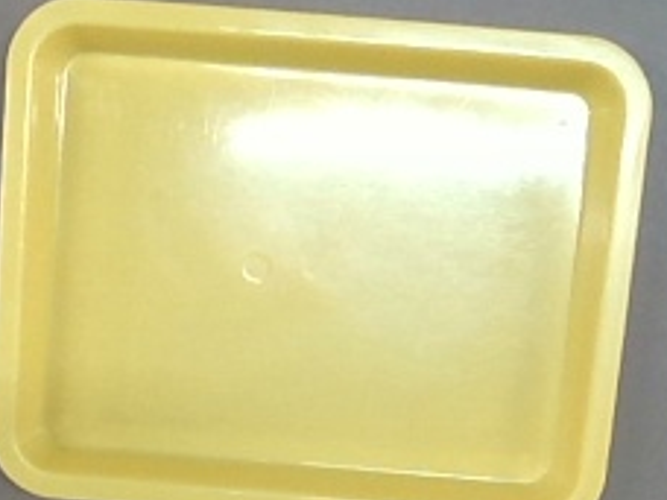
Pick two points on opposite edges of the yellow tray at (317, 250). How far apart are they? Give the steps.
Actual size ≈ 32.9 cm
Edges: (2, 241), (626, 293)
Apparent size = √((626 - 2)² + (293 - 241)²) = 626 px
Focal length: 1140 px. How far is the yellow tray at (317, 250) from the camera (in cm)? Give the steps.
Distance from the camera = focal length × actual size / apparent size = 1140 × 32.9 / 626 = 59.9 cm
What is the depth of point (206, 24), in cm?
58.1
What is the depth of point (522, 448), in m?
0.630
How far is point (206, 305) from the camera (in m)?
0.625
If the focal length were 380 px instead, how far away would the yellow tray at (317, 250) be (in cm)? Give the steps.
Distance from the camera = focal length × actual size / apparent size = 380 × 32.9 / 626 = 20.0 cm
